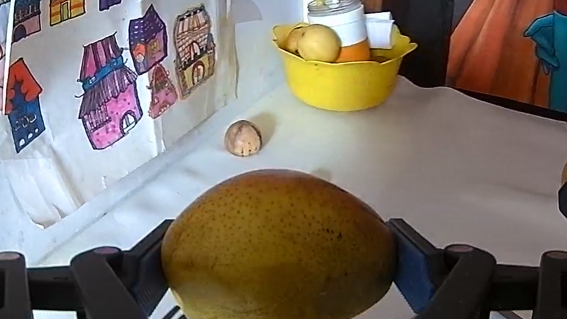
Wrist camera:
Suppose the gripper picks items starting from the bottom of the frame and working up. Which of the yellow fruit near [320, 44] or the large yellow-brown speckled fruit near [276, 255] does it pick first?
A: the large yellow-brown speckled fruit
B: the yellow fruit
A
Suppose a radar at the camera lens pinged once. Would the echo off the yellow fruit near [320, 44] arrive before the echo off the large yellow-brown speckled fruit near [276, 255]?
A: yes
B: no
B
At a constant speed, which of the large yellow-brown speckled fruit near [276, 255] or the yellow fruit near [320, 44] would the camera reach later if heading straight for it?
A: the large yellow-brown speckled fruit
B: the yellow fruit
B
